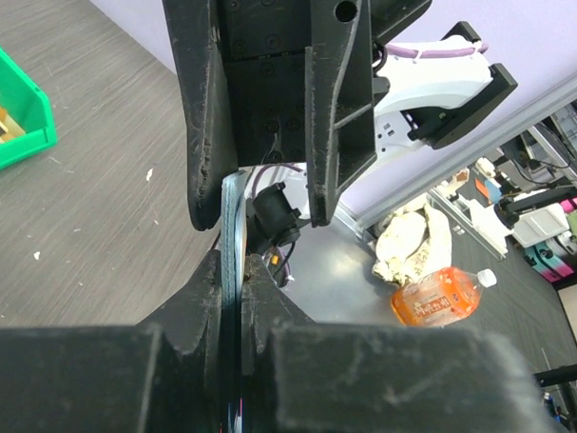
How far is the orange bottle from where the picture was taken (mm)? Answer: About 813 mm.
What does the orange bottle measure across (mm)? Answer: About 100 mm.
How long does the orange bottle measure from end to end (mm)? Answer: About 206 mm.
